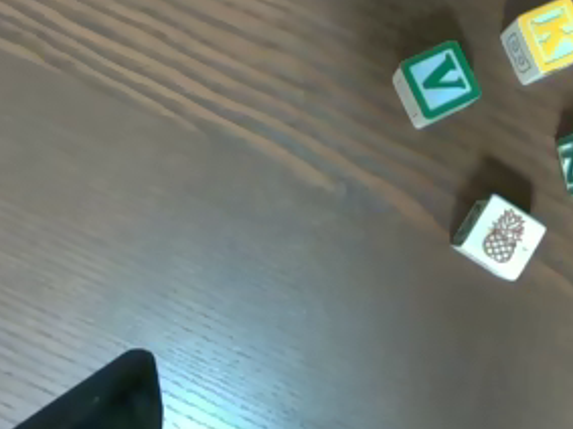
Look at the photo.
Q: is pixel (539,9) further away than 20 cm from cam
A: yes
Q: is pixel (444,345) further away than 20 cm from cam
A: yes
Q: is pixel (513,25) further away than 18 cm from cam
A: yes
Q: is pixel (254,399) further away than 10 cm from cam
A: yes
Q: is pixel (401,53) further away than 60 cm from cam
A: no
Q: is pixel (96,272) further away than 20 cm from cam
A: yes
